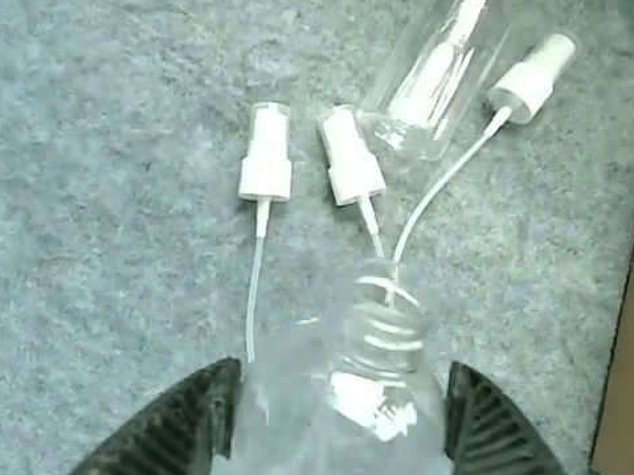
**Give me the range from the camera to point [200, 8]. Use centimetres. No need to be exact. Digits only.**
28

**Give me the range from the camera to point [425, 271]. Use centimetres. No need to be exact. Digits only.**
28

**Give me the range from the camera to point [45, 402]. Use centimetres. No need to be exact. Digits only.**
26

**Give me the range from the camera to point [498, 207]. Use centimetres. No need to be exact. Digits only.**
29

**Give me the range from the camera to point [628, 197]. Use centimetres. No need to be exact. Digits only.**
29

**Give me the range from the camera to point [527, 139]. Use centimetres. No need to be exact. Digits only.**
29

